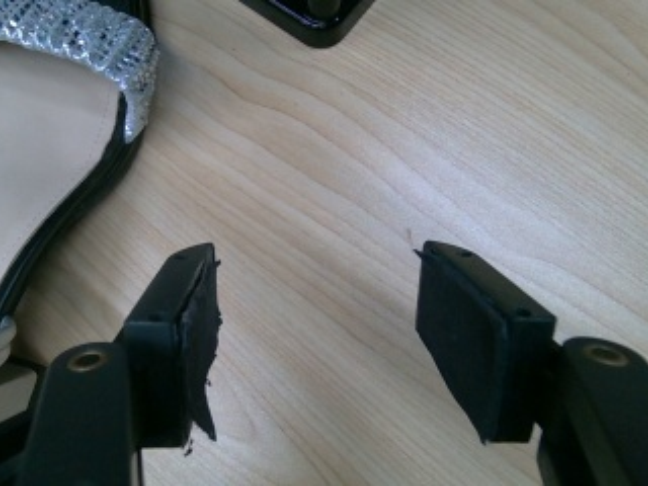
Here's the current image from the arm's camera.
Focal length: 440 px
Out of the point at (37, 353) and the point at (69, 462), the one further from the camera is the point at (37, 353).
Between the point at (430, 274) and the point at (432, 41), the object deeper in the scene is the point at (432, 41).
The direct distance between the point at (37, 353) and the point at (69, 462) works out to 156 millimeters.
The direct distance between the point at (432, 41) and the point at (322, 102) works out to 57 millimeters.
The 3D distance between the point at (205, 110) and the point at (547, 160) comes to 149 millimeters.
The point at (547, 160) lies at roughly 194 millimeters from the camera.
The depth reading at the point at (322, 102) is 197 millimeters.
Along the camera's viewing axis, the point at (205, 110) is 194 millimeters out.
